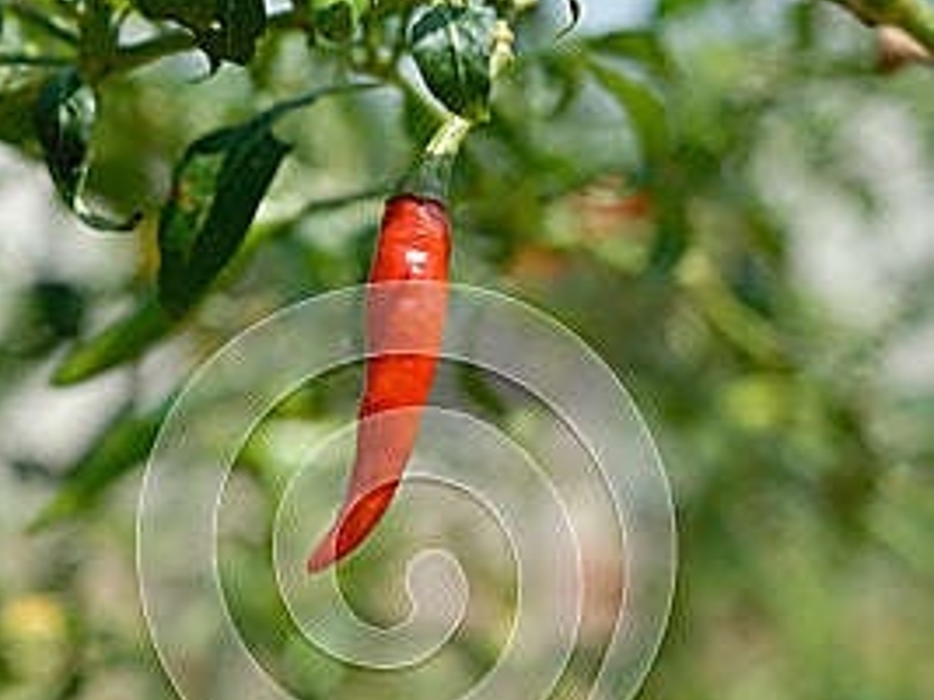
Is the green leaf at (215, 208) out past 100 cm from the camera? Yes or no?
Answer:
no
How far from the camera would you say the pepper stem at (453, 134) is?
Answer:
Around 58.2 cm.
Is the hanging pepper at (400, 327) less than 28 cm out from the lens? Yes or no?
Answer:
no
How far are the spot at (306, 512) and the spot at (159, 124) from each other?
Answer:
That's roughly 12.7 cm.
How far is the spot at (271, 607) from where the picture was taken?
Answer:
Roughly 85.2 cm from the viewpoint.
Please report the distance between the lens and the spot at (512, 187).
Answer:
I'd estimate 78.7 cm.
